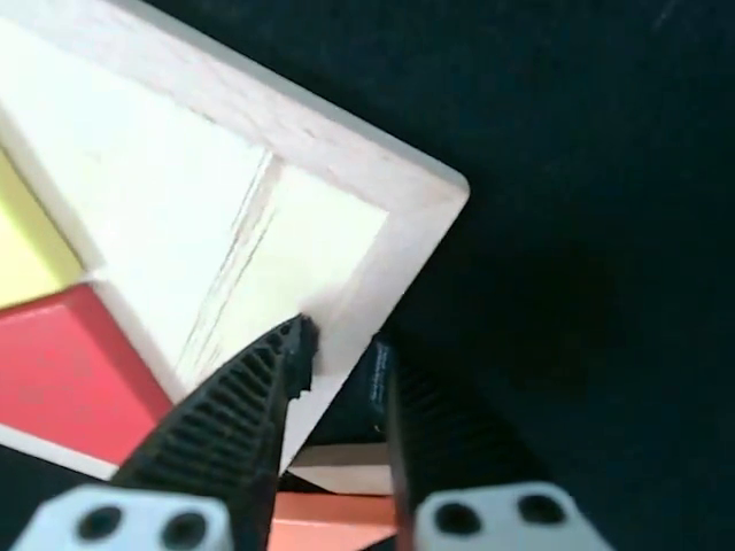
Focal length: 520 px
viewer distance to the point at x=411, y=451 (mm): 89
more remote of the point at x=82, y=445 and the point at x=137, y=47: point at x=82, y=445
camera range to the point at x=383, y=113 (mm): 91
the point at x=87, y=263 camera depth (mm): 119
depth at the point at x=388, y=334 (mm): 117
camera depth of the point at x=164, y=383 (mm): 137
